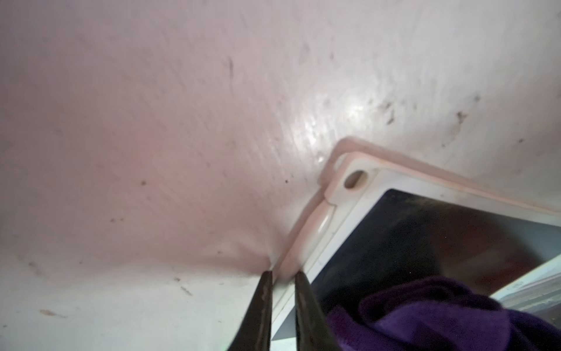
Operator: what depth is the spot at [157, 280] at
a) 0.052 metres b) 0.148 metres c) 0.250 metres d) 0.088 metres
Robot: d) 0.088 metres
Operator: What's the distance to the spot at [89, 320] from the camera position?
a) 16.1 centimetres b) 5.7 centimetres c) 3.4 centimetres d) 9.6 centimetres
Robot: d) 9.6 centimetres
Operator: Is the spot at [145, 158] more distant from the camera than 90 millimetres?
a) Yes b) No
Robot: b) No
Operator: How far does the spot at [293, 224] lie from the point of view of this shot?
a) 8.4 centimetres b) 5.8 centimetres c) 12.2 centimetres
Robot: a) 8.4 centimetres
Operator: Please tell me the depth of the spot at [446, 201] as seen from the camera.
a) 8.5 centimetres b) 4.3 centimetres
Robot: a) 8.5 centimetres
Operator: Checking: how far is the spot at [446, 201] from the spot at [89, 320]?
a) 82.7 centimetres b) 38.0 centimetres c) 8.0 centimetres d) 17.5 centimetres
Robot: d) 17.5 centimetres
